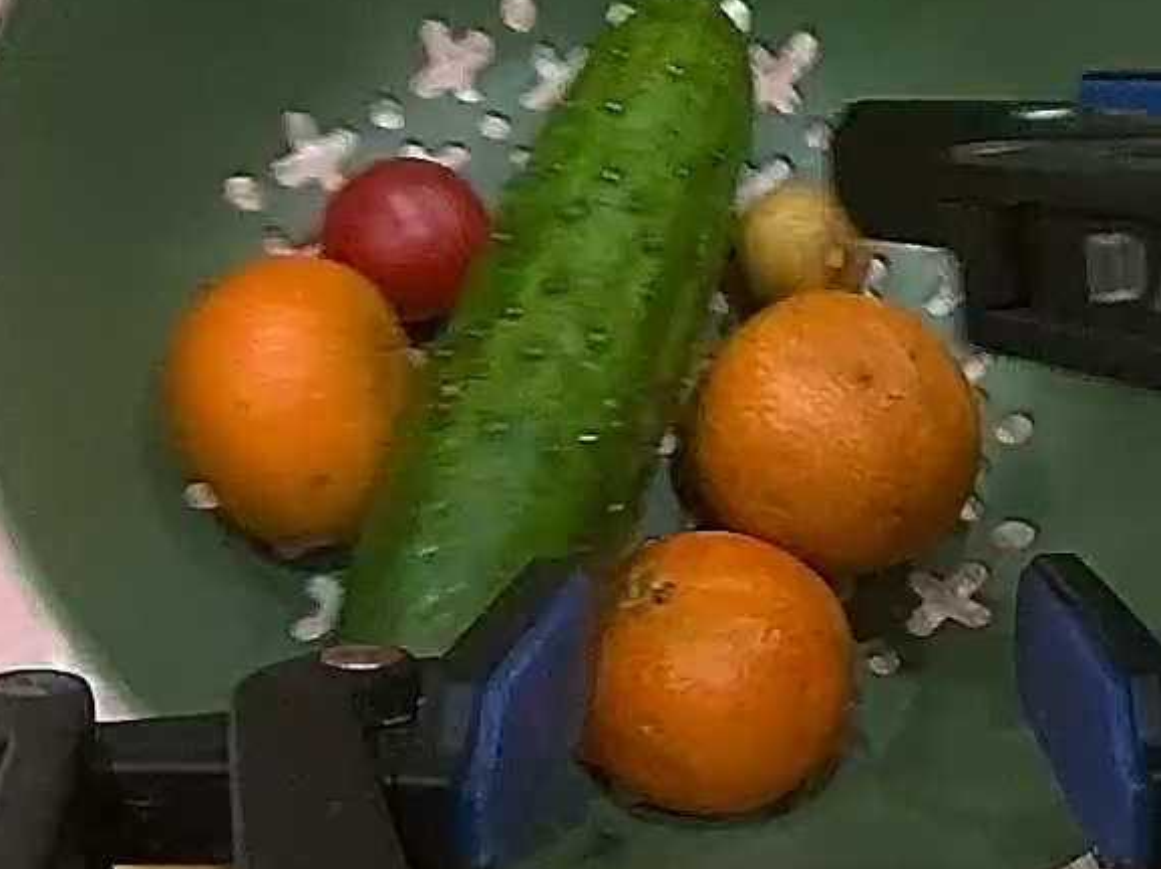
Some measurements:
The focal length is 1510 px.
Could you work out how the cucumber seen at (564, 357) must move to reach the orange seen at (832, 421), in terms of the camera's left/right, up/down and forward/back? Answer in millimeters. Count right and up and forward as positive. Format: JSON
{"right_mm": 38, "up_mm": -11, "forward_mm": 19}
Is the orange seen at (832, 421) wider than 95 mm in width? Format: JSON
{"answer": false}
